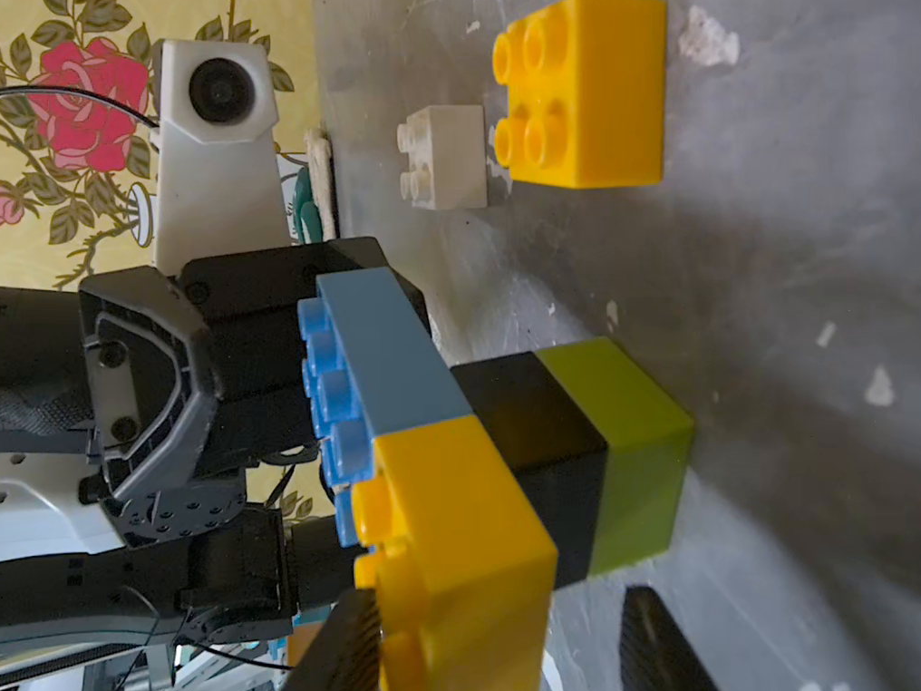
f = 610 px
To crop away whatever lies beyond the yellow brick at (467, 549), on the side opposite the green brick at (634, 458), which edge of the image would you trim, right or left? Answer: Left.
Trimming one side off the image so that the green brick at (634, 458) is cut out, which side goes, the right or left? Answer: Right.
